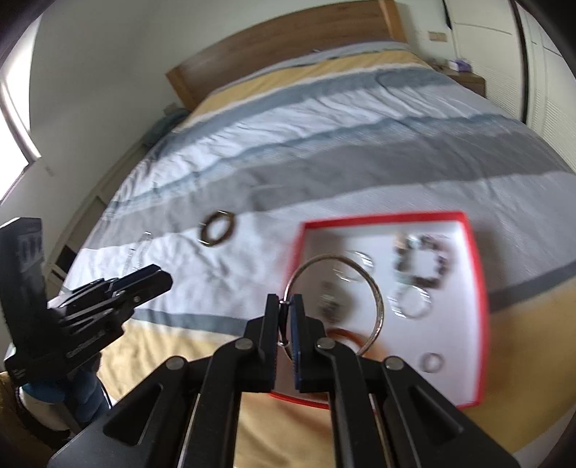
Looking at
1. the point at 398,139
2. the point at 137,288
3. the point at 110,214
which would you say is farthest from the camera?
the point at 110,214

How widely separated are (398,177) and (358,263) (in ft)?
0.55

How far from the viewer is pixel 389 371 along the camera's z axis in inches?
2.34

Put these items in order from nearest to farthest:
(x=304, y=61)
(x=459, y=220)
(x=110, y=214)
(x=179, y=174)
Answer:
(x=459, y=220), (x=179, y=174), (x=110, y=214), (x=304, y=61)

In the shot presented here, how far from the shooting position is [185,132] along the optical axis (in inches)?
45.00

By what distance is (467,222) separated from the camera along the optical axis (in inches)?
7.39

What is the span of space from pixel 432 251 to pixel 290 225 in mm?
202

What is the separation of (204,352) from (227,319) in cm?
5.5

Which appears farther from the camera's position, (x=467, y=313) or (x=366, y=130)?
(x=366, y=130)

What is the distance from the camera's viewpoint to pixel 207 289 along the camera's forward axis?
1.015ft

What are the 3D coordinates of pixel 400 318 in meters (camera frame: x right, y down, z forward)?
(0.118, 0.087, 0.200)

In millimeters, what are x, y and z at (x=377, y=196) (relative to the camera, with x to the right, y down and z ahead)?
(130, -55, 303)

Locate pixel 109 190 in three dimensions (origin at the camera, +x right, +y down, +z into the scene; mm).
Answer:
(-1385, -351, 1304)

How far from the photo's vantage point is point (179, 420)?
1.70 inches

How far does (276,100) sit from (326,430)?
105.1 centimetres

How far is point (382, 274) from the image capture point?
0.24 m

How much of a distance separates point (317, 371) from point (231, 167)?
20.84 inches

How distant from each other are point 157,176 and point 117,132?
124.7 centimetres

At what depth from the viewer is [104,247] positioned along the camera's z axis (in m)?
0.57

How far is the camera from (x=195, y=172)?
0.63 meters

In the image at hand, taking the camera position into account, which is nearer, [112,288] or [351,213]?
[112,288]

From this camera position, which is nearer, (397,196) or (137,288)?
(137,288)

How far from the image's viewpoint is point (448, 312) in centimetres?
17.9
